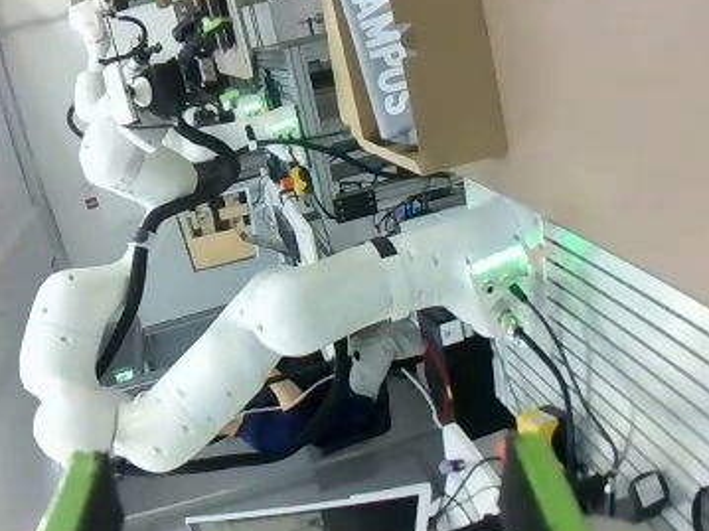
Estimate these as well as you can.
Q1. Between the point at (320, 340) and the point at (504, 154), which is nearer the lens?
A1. point at (504, 154)

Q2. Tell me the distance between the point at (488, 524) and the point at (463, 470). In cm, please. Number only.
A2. 51.1

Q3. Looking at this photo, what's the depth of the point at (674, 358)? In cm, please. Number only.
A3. 68.7

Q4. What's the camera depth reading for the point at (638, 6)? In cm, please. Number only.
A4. 39.3

